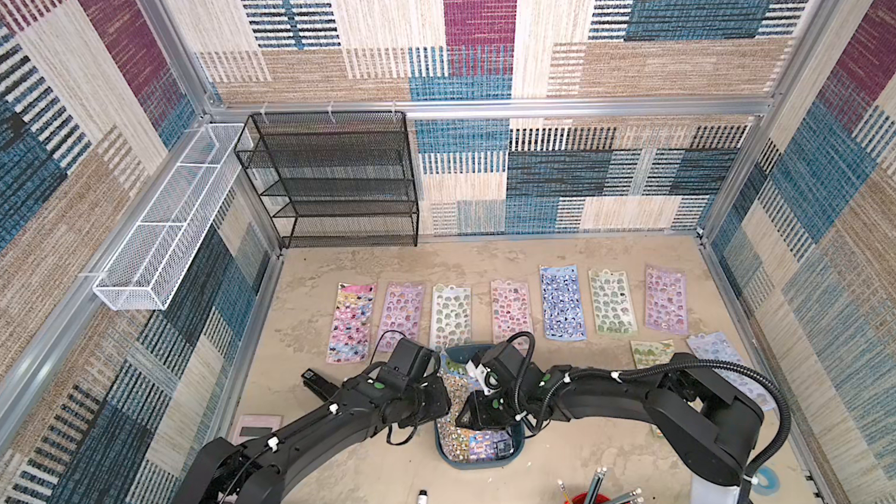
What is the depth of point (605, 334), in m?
1.04
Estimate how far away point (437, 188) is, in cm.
114.8
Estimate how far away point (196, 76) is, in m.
0.88
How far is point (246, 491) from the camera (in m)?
0.42
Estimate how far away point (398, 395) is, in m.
0.65
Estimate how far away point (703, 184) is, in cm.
116.0
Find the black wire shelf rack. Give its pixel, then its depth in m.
(320, 179), 1.121 m
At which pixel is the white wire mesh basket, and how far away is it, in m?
(152, 261), 0.728 m
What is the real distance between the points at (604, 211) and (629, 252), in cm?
13.1
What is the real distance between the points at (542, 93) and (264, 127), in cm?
59.6
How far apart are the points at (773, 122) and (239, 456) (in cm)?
115.5
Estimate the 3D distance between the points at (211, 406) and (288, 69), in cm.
71.7
